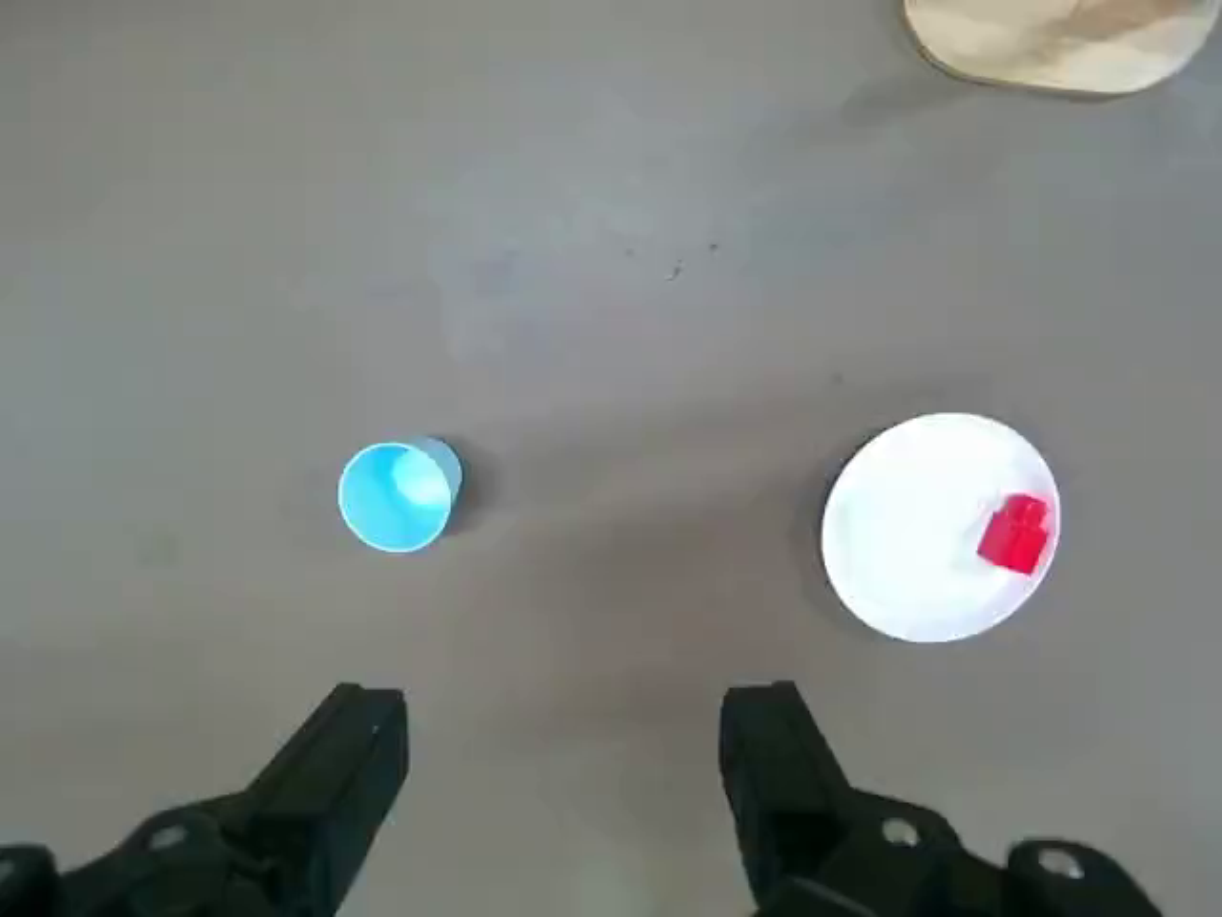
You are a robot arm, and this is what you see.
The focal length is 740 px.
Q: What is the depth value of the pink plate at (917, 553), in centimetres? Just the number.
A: 57.8
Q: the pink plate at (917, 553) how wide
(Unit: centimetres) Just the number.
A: 18.8
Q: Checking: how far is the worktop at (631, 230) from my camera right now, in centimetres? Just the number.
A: 54.0
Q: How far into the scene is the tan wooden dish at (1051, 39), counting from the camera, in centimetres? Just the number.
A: 50.5
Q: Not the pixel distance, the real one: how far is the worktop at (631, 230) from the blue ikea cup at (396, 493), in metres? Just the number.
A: 0.265
